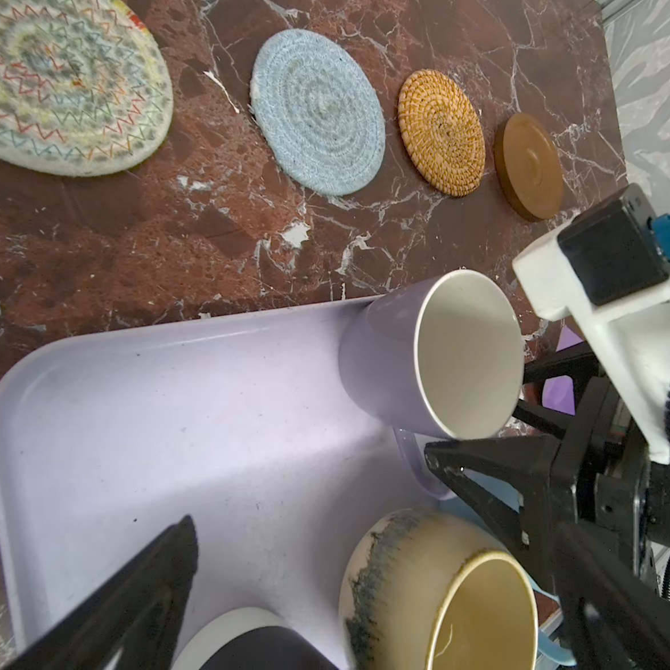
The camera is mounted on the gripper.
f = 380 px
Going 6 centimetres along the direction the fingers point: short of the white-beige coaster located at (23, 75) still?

Yes

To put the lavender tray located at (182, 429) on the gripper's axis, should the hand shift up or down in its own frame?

down

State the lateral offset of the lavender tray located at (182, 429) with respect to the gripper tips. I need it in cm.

left: 9.8

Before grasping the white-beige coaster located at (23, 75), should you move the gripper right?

No

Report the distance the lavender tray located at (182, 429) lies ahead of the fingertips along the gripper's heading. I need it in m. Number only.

0.098

